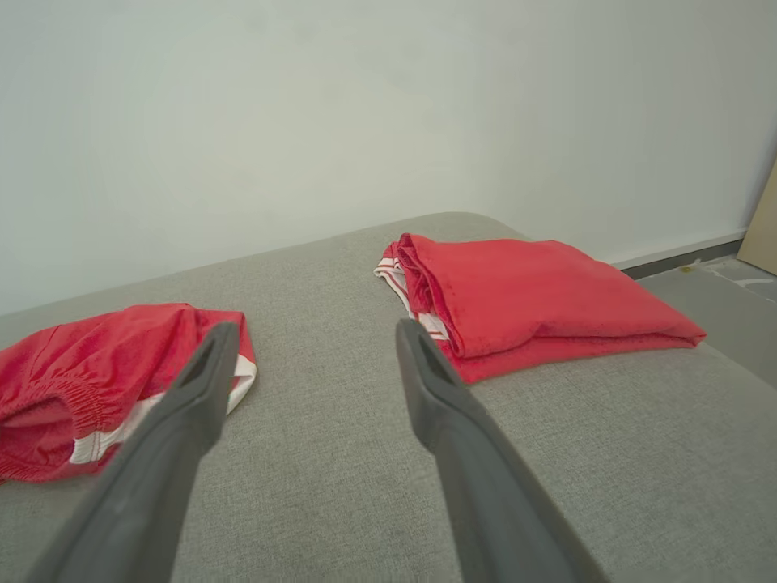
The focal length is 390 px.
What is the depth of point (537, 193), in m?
0.74
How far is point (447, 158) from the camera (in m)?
0.68
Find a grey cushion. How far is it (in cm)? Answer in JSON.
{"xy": [692, 472], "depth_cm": 21.0}
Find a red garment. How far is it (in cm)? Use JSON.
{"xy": [520, 304], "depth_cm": 28.7}
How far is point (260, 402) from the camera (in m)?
0.28
